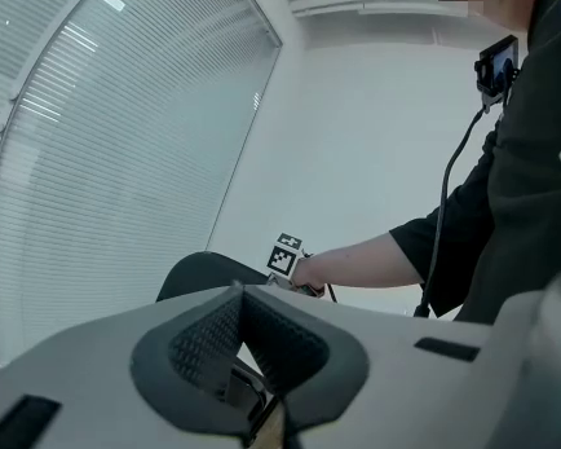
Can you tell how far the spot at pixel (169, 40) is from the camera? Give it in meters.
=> The depth is 0.541 meters.
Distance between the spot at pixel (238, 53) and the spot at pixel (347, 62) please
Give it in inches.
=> Looks like 32.7 inches.
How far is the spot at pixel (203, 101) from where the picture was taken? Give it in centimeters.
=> Roughly 83.0 centimeters from the viewpoint.
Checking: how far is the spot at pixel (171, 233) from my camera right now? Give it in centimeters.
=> The depth is 94.1 centimeters.
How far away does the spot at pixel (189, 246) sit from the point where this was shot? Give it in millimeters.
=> It's about 1082 millimeters away.
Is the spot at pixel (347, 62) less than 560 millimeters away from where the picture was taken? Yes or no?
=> no
